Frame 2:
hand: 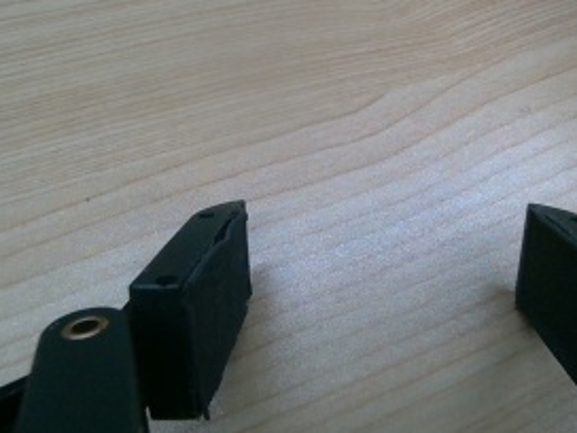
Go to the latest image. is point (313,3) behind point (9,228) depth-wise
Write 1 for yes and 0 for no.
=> 1
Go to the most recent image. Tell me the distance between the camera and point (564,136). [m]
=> 0.121 meters
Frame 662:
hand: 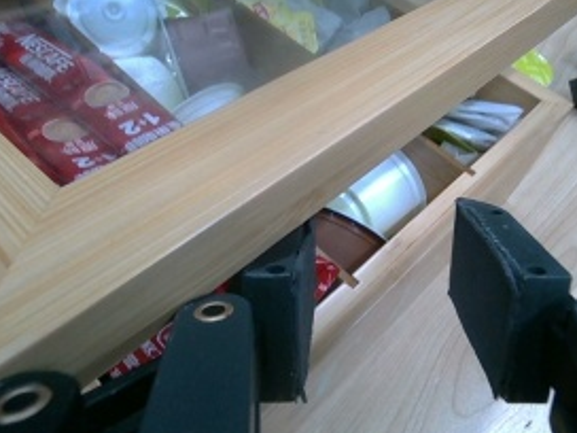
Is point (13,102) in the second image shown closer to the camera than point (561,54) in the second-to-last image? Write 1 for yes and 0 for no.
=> 0
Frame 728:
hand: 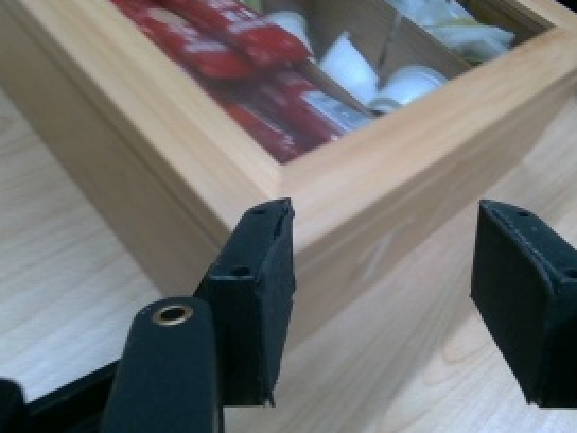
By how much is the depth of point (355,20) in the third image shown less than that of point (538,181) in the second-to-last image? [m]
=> 0.039 meters
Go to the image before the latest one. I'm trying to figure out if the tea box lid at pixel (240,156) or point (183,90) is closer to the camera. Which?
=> The tea box lid at pixel (240,156)
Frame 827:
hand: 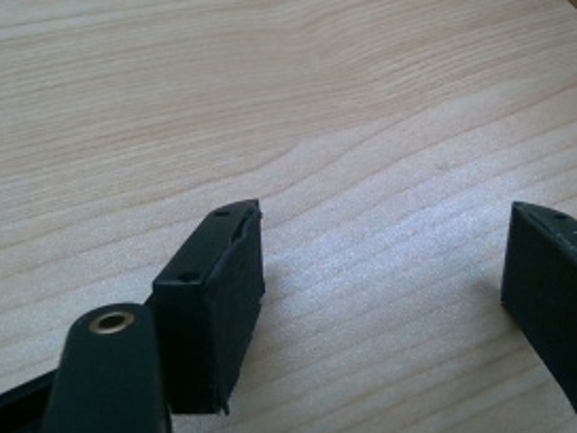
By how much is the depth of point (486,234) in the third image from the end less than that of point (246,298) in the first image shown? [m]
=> 0.022 meters
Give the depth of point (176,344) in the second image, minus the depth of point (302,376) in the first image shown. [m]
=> -0.035 meters
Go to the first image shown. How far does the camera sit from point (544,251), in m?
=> 0.079 meters
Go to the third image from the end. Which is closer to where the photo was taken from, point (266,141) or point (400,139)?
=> Point (266,141)
